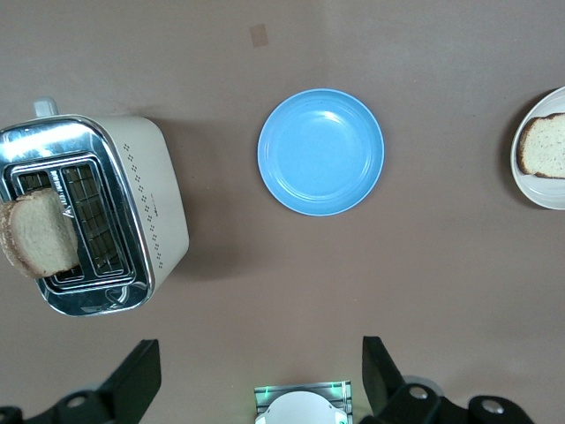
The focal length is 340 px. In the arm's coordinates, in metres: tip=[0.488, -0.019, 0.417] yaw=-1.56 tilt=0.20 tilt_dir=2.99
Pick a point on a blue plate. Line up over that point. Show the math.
Blue plate: pixel (320, 152)
Spot straight below the gripper: (286, 181)
Error right in the picture ≈ 0.056 m
Error up in the picture ≈ 0.045 m
Picture right, in the arm's axes = (cos(yaw), sin(yaw)) = (cos(-1.56), sin(-1.56)) = (0.011, -1.000)
Picture up, in the arm's axes = (-sin(yaw), cos(yaw)) = (1.000, 0.011)
Move = error right × picture right + error up × picture up = 0.056 × (0.011, -1.000) + 0.045 × (1.000, 0.011) = (0.046, -0.056) m
Goal = tip + move = (0.488, -0.019) + (0.046, -0.056) = (0.534, -0.075) m
Distance to move = √(0.046² + (-0.056)²) = 0.072 m
Lined up before moving (within 0.02 m)? 0.072 ≥ 0.02, so no
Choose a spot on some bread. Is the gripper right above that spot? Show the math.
Bread: pixel (38, 236)
Spot straight below the gripper: (286, 181)
Error right in the picture ≈ -0.280 m
Error up in the picture ≈ -0.021 m
Picture right, in the arm's axes = (cos(yaw), sin(yaw)) = (cos(-1.56), sin(-1.56)) = (0.011, -1.000)
Picture up, in the arm's axes = (-sin(yaw), cos(yaw)) = (1.000, 0.011)
Move = error right × picture right + error up × picture up = -0.280 × (0.011, -1.000) + (-0.021) × (1.000, 0.011) = (-0.024, 0.280) m
Goal = tip + move = (0.488, -0.019) + (-0.024, 0.280) = (0.464, 0.261) m
Distance to move = √((-0.024)² + 0.280²) = 0.281 m
Lined up (within 0.02 m)? 0.281 ≥ 0.02, so no
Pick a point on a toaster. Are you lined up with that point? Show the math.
Toaster: pixel (107, 165)
Spot straight below the gripper: (286, 181)
Error right in the picture ≈ -0.198 m
Error up in the picture ≈ 0.055 m
Picture right, in the arm's axes = (cos(yaw), sin(yaw)) = (cos(-1.56), sin(-1.56)) = (0.011, -1.000)
Picture up, in the arm's axes = (-sin(yaw), cos(yaw)) = (1.000, 0.011)
Move = error right × picture right + error up × picture up = -0.198 × (0.011, -1.000) + 0.055 × (1.000, 0.011) = (0.053, 0.199) m
Goal = tip + move = (0.488, -0.019) + (0.053, 0.199) = (0.541, 0.180) m
Distance to move = √(0.053² + 0.199²) = 0.206 m
Lined up (within 0.02 m)? 0.206 ≥ 0.02, so no
